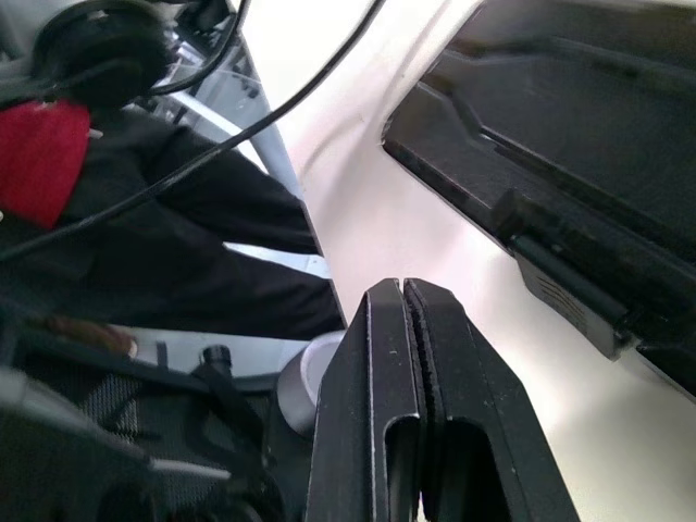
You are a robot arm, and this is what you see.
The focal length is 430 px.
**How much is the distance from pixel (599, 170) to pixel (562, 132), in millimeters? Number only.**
14

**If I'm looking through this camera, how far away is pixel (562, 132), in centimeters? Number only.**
10.2

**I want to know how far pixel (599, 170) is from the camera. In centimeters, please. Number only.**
9.5

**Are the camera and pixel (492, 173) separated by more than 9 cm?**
yep

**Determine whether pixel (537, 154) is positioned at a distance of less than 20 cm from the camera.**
yep

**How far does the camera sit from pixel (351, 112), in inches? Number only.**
9.3

